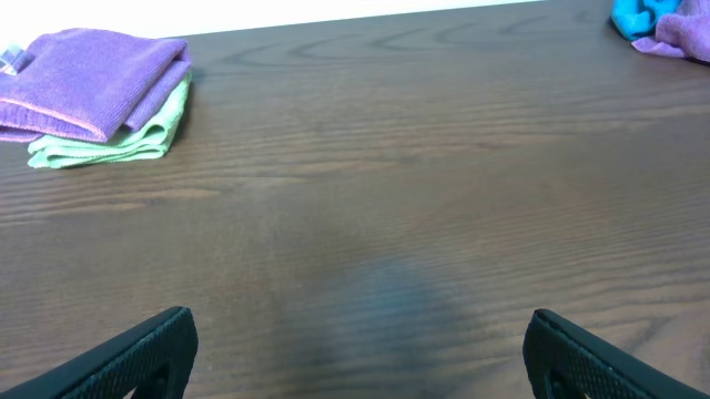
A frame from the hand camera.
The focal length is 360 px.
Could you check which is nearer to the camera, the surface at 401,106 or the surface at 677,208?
The surface at 677,208.

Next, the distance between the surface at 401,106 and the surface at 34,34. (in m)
0.536 meters.

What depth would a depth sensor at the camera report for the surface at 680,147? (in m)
0.344 meters.

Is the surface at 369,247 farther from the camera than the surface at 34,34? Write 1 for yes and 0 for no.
0

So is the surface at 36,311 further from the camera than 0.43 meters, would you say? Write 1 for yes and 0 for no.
0

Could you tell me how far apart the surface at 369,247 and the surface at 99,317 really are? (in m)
0.187 meters.

